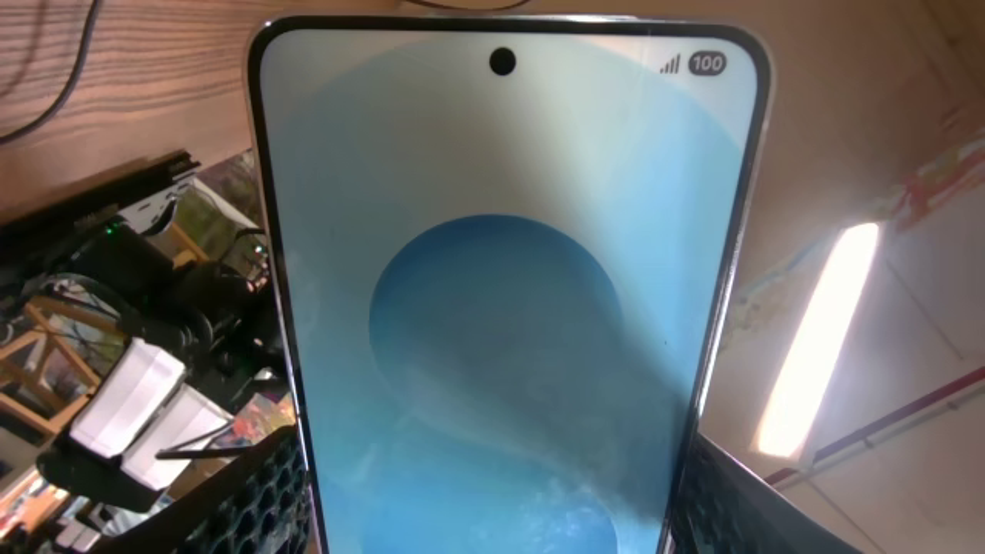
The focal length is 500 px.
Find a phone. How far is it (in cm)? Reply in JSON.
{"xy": [508, 156], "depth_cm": 6.8}
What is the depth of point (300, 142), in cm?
6.8
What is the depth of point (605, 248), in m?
0.073
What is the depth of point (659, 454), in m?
0.086
